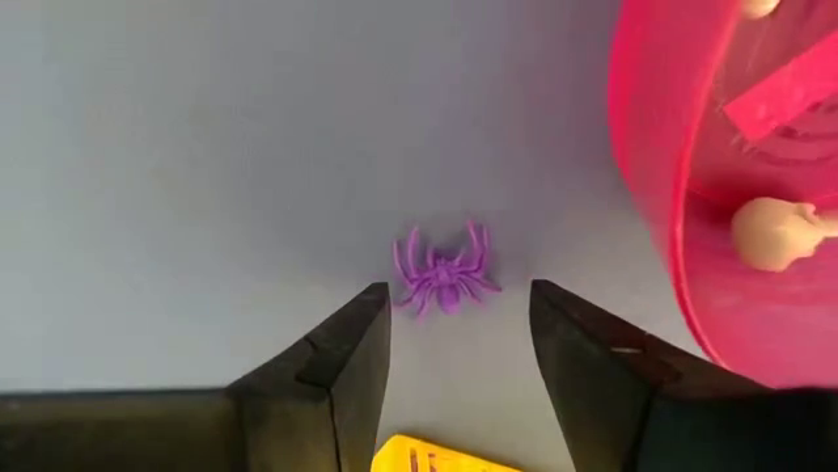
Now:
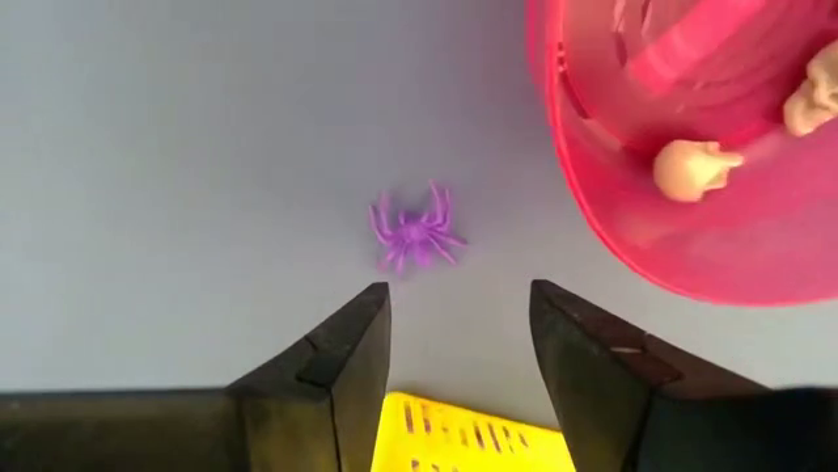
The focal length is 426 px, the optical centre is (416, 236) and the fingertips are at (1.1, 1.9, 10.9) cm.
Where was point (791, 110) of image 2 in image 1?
out of view
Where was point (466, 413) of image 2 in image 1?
[476, 462]
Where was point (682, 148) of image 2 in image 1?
[771, 208]
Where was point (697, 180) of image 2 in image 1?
[785, 246]
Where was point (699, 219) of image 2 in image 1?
[779, 290]
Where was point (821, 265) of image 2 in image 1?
out of view
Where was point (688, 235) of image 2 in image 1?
[764, 307]
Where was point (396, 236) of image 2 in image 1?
[421, 278]
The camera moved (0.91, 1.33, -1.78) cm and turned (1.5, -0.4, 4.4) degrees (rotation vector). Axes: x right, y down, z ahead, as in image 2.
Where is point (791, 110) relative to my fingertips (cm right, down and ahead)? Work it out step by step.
Same point in image 1: out of view, so can't triangulate
Depth ≈ 10.9 cm
Right of the camera = (x − centre x) × depth ÷ focal length = (791 − 416) × 10.9 ÷ 426 = 9.6 cm
Down from the camera = (y − centre y) × depth ÷ focal length = (110 − 236) × 10.9 ÷ 426 = -3.2 cm
Offset = (right, down, depth) − fingertips = (9.6, -3.2, 10.9) − (1.1, 1.9, 10.9) = (8.5, -5.1, 0.0) cm
Between the fingers? no
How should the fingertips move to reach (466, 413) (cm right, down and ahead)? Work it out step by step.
Same point in image 1: (476, 462)
Lens distortion: small
Without the rotation = (476, 462) rotated by (-1.5, 0.4, -4.4) degrees = (498, 471)
Disparity in y = 471 − 413 = 58 px
Pixels from centre = 471 − 236 = 235 px
Depth = (focal length × move down − pixels from centre × move ahead) ÷ disparity = (426 × 1.33 − 235 × (-1.78)) ÷ 58 = (566.58 − (-418.3)) ÷ 58 = 984.88 ÷ 58 = 17.0 cm
Right of the camera = (x − centre x) × depth ÷ focal length = (466 − 416) × 17.0 ÷ 426 = 2.0 cm
Down from the camera = (y − centre y) × depth ÷ focal length = (413 − 236) × 17.0 ÷ 426 = 7.1 cm
Offset = (right, down, depth) − fingertips = (2.0, 7.1, 17.0) − (1.1, 1.9, 10.9) = (0.9, 5.2, 6.1) cm
Between the fingers? no
